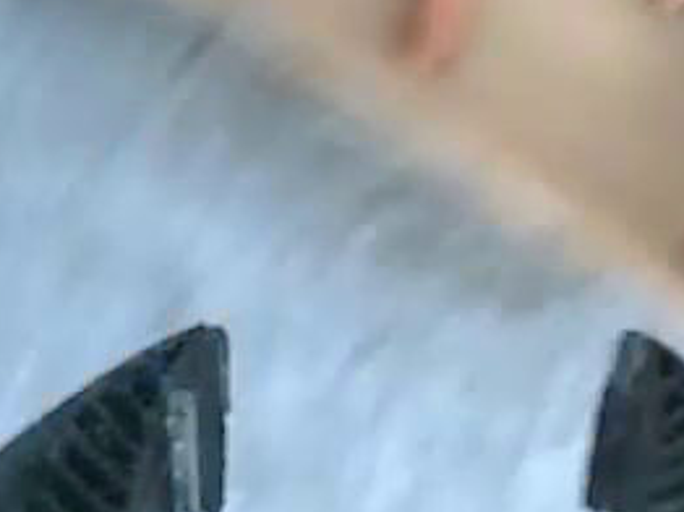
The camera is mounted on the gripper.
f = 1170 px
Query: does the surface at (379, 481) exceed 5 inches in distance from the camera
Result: yes
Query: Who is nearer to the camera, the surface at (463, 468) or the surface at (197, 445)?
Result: the surface at (197, 445)
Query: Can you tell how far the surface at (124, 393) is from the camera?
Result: 4.5 inches
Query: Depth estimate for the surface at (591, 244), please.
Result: 6.5 inches
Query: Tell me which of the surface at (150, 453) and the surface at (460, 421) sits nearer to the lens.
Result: the surface at (150, 453)
